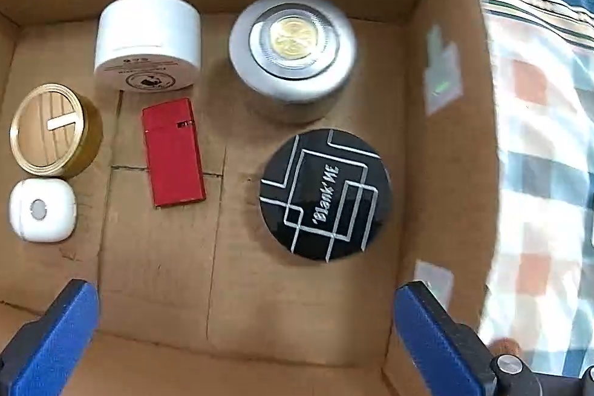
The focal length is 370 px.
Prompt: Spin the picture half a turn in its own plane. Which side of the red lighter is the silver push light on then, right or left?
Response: left

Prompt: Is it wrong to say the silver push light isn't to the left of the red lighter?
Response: no

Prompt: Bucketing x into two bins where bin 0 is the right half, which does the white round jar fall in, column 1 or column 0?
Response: column 1

